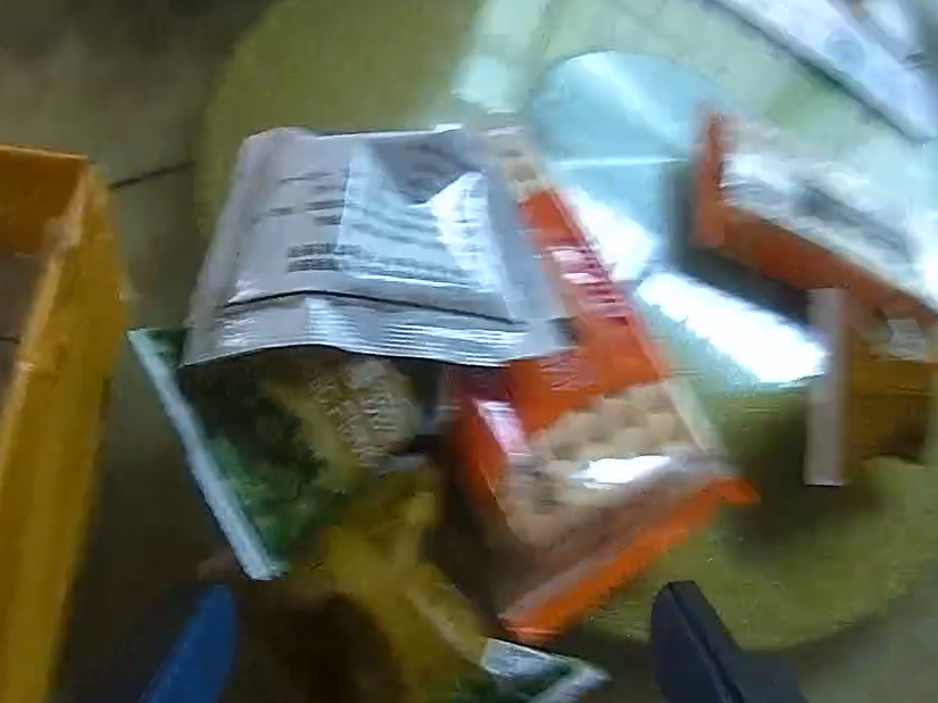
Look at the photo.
**Question:** Roughly how long would you say the silver packet at 359,241 is? Round it.
**Answer:** 7 centimeters, roughly.

**Question:** How far does the camera sit from the silver packet at 359,241? Round it.
**Answer:** Depth: 13 centimeters.

**Question:** Camera distance of the orange cracker packet at 587,457? Round it.
**Answer:** It's 14 centimeters away.

